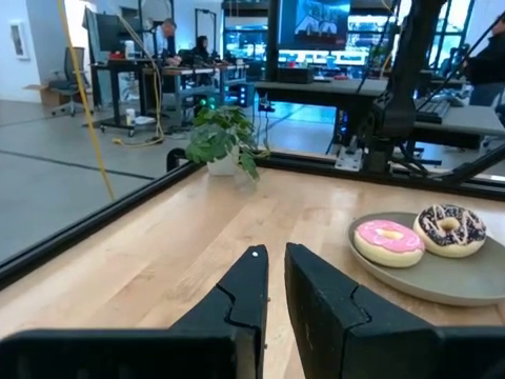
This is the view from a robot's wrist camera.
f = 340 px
The in-plane displacement between the gripper axis and the grey plate seen at (470, 281) amounts to 25.4cm to the right and 17.3cm down.
Counting only the direction the gripper points, the grey plate seen at (470, 281) is ahead of the jaw tips by 23.6cm.
Moving straight along its axis, the tool tip reaches the level of the dark brown-sprinkled donut seen at (448, 224) after 30.3cm.
The left/right gap between the gripper fingers and the dark brown-sprinkled donut seen at (448, 224) measures 25.7cm to the right.
